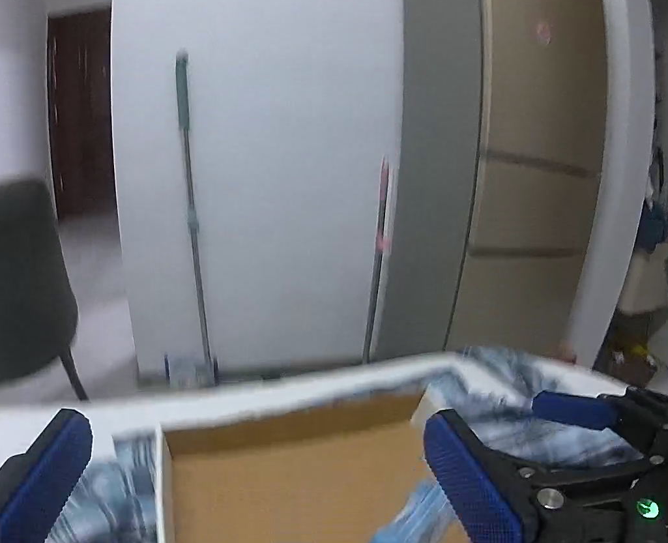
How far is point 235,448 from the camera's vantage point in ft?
0.98

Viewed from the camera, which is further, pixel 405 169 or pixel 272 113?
pixel 405 169

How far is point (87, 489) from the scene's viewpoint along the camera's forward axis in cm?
23.1

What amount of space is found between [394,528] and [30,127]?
3824 mm

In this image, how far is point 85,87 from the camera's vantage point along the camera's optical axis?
9.602 ft

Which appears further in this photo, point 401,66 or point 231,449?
point 401,66

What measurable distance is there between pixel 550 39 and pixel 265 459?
3.717 ft

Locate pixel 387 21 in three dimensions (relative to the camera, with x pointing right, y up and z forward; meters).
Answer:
(0.219, 0.845, 1.171)

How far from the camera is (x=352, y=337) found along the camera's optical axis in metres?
1.61

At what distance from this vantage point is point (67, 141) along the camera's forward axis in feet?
10.04

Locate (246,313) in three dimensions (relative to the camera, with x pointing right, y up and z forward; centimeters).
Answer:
(-31.5, -15.1, 142.5)

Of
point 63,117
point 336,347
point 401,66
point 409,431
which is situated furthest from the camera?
point 63,117

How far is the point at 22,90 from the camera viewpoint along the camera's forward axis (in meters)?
2.33

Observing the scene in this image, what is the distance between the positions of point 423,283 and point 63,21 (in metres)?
3.90

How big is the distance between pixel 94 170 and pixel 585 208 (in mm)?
3830

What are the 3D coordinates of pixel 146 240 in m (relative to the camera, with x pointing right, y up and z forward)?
(-0.610, 0.107, 1.210)

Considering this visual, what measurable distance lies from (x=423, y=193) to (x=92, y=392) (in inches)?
56.84

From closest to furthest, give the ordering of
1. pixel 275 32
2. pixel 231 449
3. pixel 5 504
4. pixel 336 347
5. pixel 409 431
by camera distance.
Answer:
pixel 5 504 → pixel 231 449 → pixel 409 431 → pixel 275 32 → pixel 336 347

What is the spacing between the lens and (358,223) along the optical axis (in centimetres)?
142.3

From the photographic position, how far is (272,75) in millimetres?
1143

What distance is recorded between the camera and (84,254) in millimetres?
2641

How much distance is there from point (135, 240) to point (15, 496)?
1.29 meters

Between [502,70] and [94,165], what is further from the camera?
[94,165]
